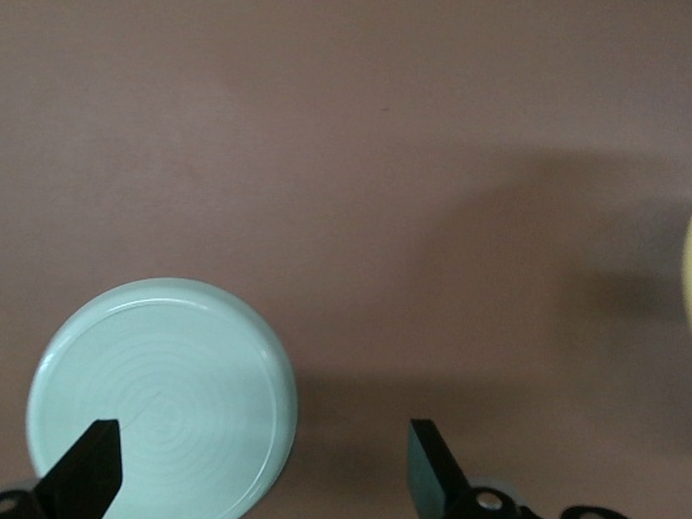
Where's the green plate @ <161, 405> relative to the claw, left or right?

Left.

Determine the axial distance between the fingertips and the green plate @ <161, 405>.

14.6 centimetres.

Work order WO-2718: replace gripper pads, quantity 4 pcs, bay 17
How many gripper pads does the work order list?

4 pcs

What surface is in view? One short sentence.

It is a plain, smooth brownish surface.

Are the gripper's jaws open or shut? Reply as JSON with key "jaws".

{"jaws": "open"}

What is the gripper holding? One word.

Nothing

